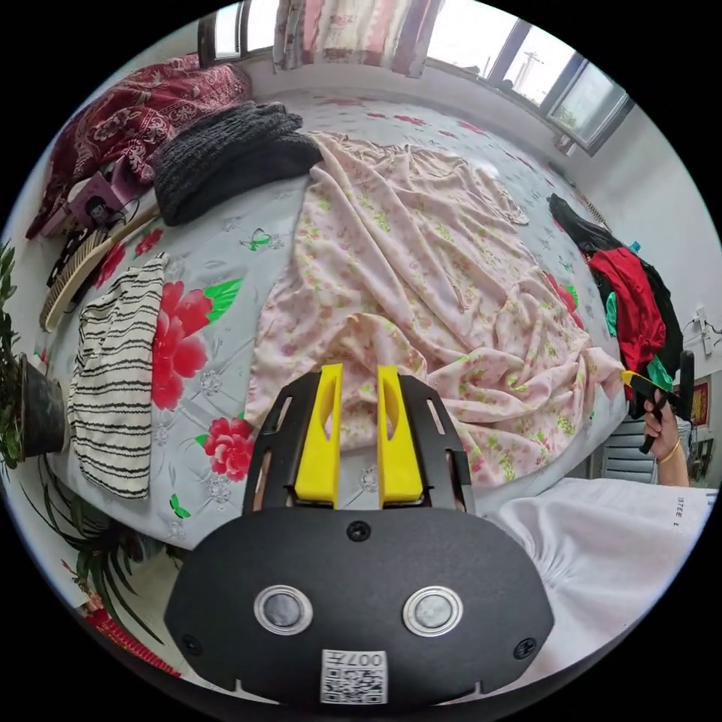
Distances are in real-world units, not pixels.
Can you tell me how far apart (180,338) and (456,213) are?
49.2cm

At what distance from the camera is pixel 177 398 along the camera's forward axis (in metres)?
0.201

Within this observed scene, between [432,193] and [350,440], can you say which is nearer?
[350,440]

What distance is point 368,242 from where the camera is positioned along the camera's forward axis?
273mm

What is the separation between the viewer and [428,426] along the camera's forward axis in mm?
83

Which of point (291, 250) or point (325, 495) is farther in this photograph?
point (291, 250)

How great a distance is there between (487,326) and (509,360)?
0.194 ft

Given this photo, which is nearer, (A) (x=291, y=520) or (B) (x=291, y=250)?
(A) (x=291, y=520)

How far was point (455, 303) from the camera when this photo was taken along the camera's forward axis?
274 mm

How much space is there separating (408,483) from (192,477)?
26.5 cm

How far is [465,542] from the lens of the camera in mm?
42

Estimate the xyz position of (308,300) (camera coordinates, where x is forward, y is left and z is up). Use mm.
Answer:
(249, 66, 82)

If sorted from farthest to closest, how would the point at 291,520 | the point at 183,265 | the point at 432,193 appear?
the point at 432,193
the point at 183,265
the point at 291,520

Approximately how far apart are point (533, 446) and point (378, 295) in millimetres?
311

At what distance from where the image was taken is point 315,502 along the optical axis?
0.061 meters

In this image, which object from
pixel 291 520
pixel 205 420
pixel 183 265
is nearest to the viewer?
pixel 291 520

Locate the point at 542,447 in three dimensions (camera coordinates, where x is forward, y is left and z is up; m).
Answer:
(0.236, -0.273, -0.122)

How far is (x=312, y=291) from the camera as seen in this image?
252mm

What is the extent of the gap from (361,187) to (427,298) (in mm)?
260

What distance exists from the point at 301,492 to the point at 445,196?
0.528 m

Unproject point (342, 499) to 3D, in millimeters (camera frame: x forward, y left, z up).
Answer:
(204, 22, -144)

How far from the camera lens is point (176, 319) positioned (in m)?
0.219

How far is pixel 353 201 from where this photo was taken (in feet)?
0.958
